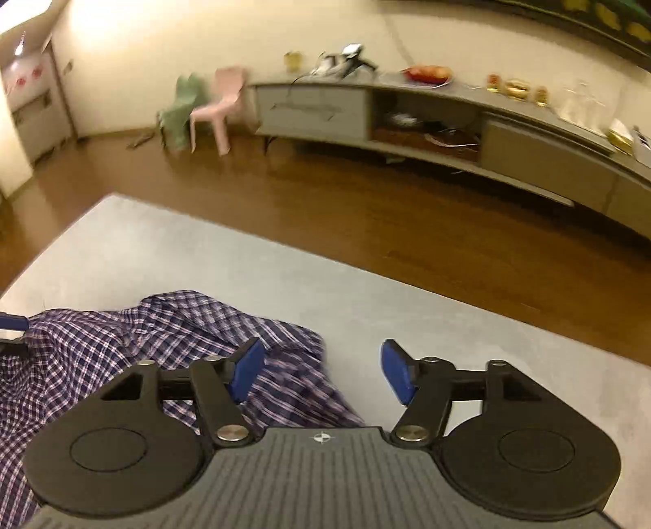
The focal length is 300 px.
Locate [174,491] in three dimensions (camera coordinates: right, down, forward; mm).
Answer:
(-29, 39, 40)

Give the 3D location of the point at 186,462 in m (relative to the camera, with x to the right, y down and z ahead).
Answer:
(-0.029, 0.037, 0.047)

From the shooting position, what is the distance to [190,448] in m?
0.051

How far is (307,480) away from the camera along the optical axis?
4.8 centimetres

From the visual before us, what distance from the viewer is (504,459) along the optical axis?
4.7cm

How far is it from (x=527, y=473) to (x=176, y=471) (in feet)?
0.228

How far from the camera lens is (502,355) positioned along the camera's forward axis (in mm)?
257

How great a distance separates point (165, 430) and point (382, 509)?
49mm

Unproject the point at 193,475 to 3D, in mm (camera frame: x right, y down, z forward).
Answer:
(-26, 38, 45)

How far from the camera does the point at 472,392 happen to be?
7.9 centimetres

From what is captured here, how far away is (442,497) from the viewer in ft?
0.139

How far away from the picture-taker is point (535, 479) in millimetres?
40

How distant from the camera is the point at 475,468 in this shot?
47mm

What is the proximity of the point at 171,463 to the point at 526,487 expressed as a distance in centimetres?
7.0

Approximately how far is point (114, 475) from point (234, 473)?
2.6cm

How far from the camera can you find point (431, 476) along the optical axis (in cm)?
4.7
